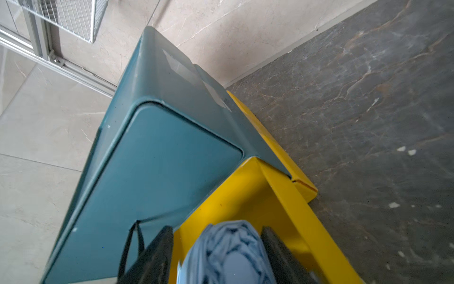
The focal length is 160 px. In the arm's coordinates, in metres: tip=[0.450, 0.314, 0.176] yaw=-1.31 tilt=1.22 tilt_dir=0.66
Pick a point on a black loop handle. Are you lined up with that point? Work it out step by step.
Black loop handle: pixel (136, 227)
Where the gripper would land if it went straight down: (219, 233)
Offset right in the picture ≈ -0.060 m
Offset up in the picture ≈ 0.006 m
Picture right, in the arm's axes = (cos(yaw), sin(yaw)) = (cos(-1.31), sin(-1.31)) = (0.258, -0.966)
Picture up, in the arm's axes = (-sin(yaw), cos(yaw)) = (0.966, 0.258)
Move = offset right × picture right + offset up × picture up = -0.060 × (0.258, -0.966) + 0.006 × (0.966, 0.258) = (-0.010, 0.060) m
Target = tip + move = (0.450, 0.314) + (-0.010, 0.060) = (0.440, 0.374) m
Distance to move = √((-0.010)² + 0.060²) = 0.061 m
Lined up (within 0.02 m)? 0.061 ≥ 0.02, so no
